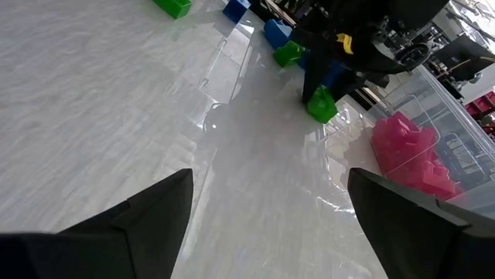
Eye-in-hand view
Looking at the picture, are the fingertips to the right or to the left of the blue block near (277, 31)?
left
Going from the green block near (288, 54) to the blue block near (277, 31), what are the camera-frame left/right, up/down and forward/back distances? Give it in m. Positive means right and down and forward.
[-0.016, -0.053, +0.026]
